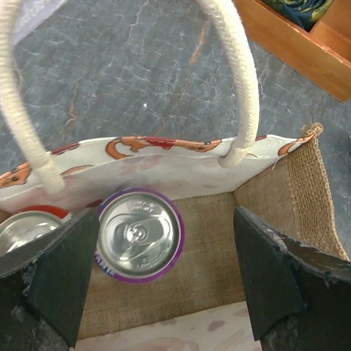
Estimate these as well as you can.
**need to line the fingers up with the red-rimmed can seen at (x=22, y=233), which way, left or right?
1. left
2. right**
1. left

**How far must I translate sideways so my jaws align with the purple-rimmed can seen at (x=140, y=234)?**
left: 15 millimetres

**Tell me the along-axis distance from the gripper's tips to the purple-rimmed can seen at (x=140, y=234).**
6 millimetres

